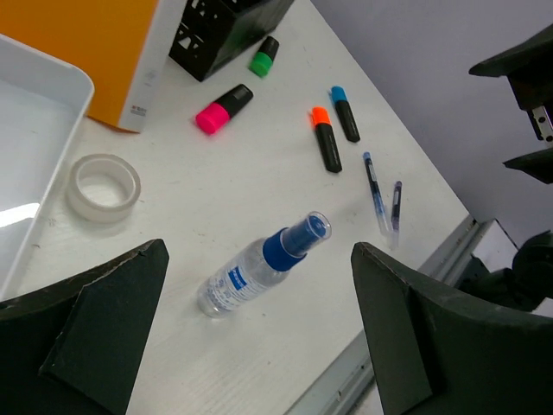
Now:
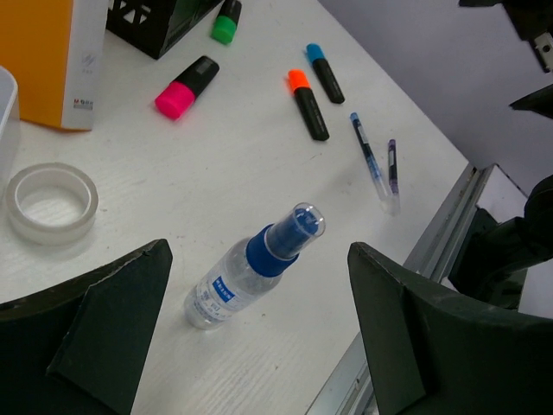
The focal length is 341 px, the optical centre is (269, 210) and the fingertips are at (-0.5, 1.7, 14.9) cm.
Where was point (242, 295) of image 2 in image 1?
[253, 284]
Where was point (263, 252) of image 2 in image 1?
[277, 249]
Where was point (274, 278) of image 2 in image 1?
[282, 273]
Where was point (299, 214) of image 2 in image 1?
[312, 219]
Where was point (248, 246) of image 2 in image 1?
[265, 243]
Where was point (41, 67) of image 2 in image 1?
[113, 76]
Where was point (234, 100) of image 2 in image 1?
[262, 126]
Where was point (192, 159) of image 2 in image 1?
[220, 170]
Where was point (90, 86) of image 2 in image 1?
[146, 97]
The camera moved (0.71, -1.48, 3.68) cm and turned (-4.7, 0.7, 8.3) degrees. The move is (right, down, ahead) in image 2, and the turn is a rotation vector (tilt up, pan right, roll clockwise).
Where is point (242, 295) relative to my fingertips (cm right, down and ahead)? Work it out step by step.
Same point in image 1: (253, 284)
Lens distortion: small
Without the rotation = (253, 284) rotated by (4.7, -0.7, -8.3) degrees = (258, 257)
Disparity in y = 257 - 295 = -38 px
Pixels from centre = 257 - 210 = 47 px
Depth = (focal length * move down - pixels from centre * move ahead) / disparity = (341 * (-1.48) - 47 * 3.68) / (-38) = (-504.68 - 172.96) / (-38) = -677.64 / (-38) = 17.8 cm
Right of the camera = (x - centre x) * depth / focal length = (242 - 269) * 17.8 / 341 = -1.4 cm
Down from the camera = (y - centre y) * depth / focal length = (295 - 210) * 17.8 / 341 = 4.4 cm
Offset = (right, down, depth) - fingertips = (-1.4, 4.4, 17.8) - (-0.5, 1.7, 14.9) = (-0.9, 2.7, 2.9) cm
Would closing now pinch that exact spot? no
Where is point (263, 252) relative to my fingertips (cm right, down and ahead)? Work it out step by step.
Same point in image 1: (277, 249)
Lens distortion: small
Without the rotation = (277, 249) rotated by (4.7, -0.7, -8.3) degrees = (276, 220)
Disparity in y = 220 - 252 = -32 px
Pixels from centre = 220 - 210 = 10 px
Depth = (focal length * move down - pixels from centre * move ahead) / disparity = (341 * (-1.48) - 10 * 3.68) / (-32) = (-504.68 - 36.8) / (-32) = -541.48 / (-32) = 16.9 cm
Right of the camera = (x - centre x) * depth / focal length = (263 - 269) * 16.9 / 341 = -0.3 cm
Down from the camera = (y - centre y) * depth / focal length = (252 - 210) * 16.9 / 341 = 2.1 cm
Offset = (right, down, depth) - fingertips = (-0.3, 2.1, 16.9) - (-0.5, 1.7, 14.9) = (0.2, 0.4, 2.0) cm
Would closing now pinch that exact spot? maybe
